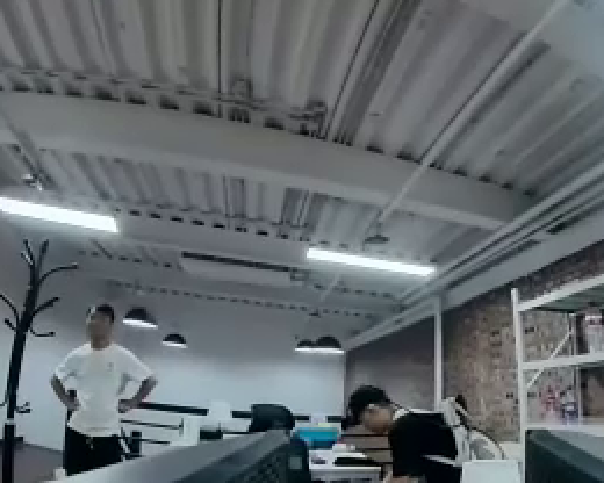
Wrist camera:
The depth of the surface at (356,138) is 247 centimeters.
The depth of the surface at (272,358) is 513 centimeters.
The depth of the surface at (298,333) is 526 centimeters.
